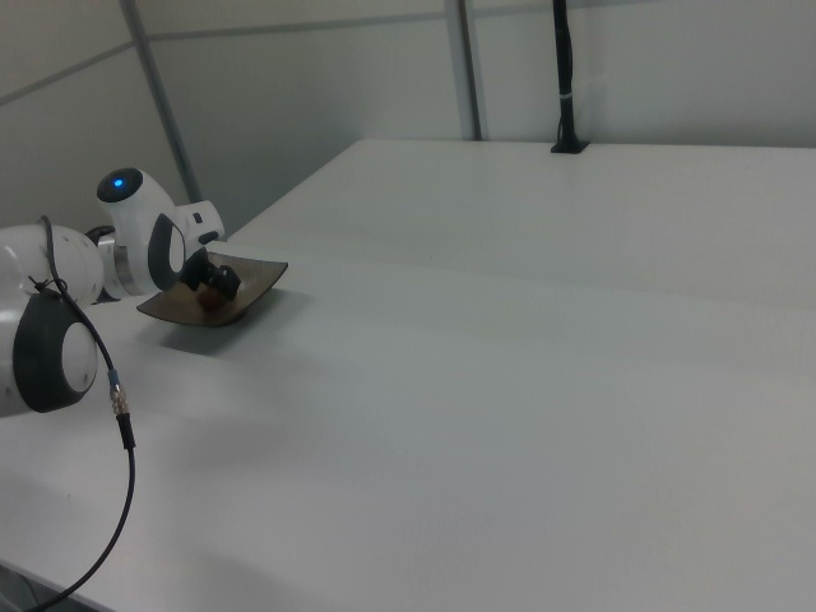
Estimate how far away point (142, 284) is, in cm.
110.6
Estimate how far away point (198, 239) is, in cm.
123.2
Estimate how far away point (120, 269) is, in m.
1.09
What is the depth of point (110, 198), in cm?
109.6
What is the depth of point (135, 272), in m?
1.09
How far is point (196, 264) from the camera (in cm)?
128.2
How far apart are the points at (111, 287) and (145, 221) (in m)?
0.11
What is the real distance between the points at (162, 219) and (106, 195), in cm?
8.2
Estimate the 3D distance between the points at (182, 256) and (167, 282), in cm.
5.2
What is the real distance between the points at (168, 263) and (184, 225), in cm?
12.2
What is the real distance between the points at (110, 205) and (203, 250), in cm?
22.1
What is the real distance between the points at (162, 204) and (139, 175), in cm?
5.4
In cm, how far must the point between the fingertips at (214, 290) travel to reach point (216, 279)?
7.6
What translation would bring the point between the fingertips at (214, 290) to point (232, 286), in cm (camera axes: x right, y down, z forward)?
4.8, -0.5, -6.7
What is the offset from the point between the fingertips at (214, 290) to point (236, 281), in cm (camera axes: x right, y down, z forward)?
5.4, -1.4, -6.4
